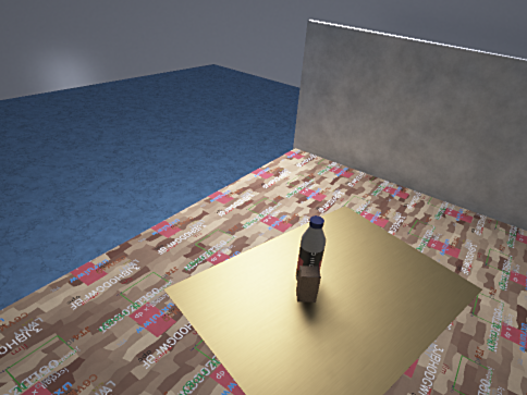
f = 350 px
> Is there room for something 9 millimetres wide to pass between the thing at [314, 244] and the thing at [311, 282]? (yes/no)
Yes
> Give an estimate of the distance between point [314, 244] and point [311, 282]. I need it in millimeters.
78
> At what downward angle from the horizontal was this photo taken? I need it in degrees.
31
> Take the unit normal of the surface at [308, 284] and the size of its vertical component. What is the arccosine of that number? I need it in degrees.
90
